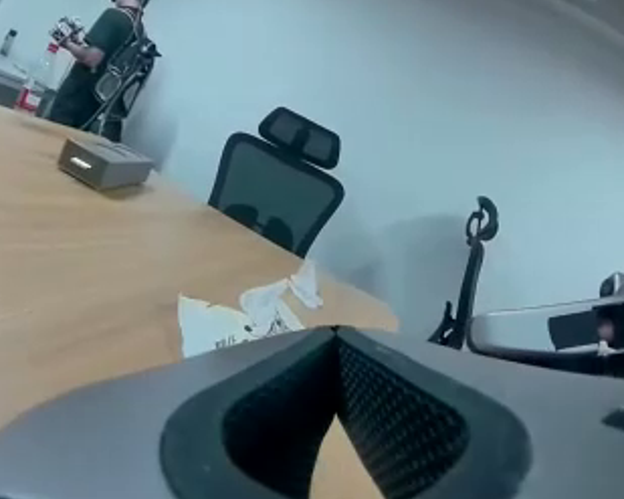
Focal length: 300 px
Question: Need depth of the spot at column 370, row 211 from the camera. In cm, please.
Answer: 160.2 cm.

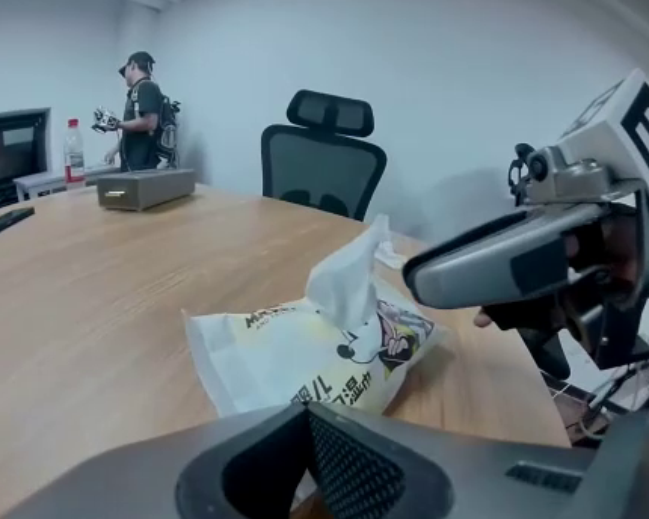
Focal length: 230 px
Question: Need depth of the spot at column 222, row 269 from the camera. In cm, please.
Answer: 23.8 cm.

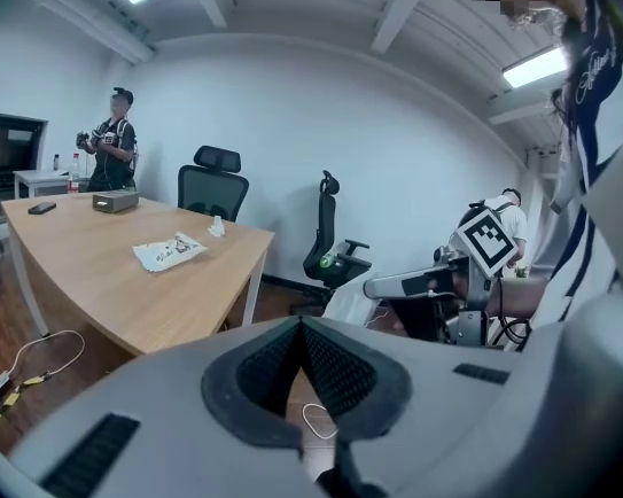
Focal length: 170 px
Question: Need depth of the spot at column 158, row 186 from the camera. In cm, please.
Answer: 144.5 cm.

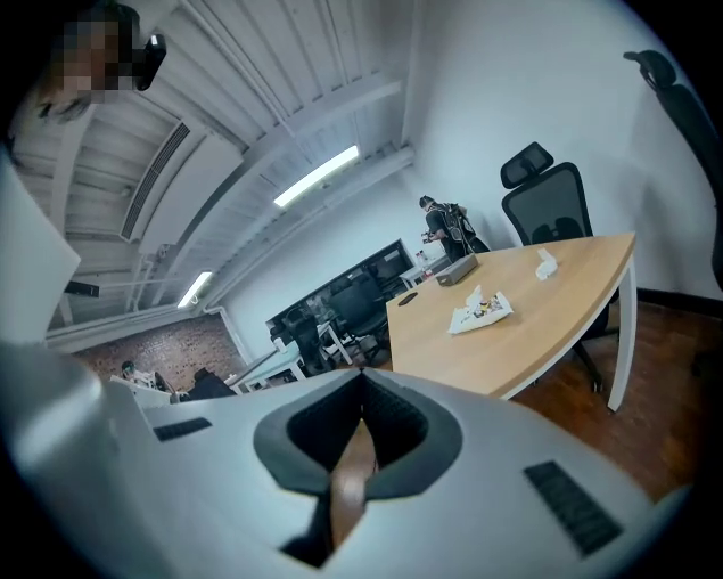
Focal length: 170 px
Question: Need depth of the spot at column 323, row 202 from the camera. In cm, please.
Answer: 259.8 cm.

